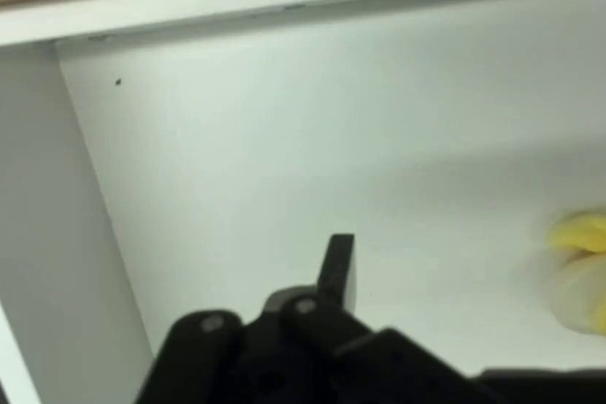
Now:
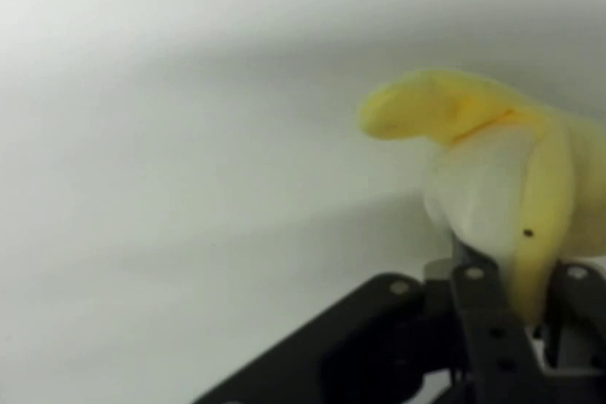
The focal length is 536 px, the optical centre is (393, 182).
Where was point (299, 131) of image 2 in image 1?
[429, 224]
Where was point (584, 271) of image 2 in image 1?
on the gripper
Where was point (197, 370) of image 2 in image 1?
hidden
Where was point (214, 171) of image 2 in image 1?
[374, 247]
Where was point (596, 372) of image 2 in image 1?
on the gripper
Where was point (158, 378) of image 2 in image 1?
hidden
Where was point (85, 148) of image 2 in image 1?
[299, 232]
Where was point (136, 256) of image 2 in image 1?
hidden
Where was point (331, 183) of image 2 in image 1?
[449, 257]
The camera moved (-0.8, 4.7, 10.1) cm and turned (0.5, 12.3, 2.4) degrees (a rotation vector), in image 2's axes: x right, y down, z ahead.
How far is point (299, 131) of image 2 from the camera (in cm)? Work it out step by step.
Match in image 1: (429, 224)
Lens distortion: small
Corrected for the turn = (429, 224) rotated by (-0.5, -12.3, -2.4) degrees = (315, 230)
Parallax in y = 230 - 131 = 99 px
Pixels from centre = 230 - 182 = 48 px
Depth = (focal length * move down - pixels from centre * move ahead) / parallax = (536 * 4.7 - 48 * 10.1) / 99 = (2519.2 - 484.8) / 99 = 2034.4 / 99 = 20.5 cm
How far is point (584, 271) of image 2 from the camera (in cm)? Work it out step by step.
Match in image 1: it moves with the camera, so can't triangulate
Depth by eye ≈ 12.9 cm
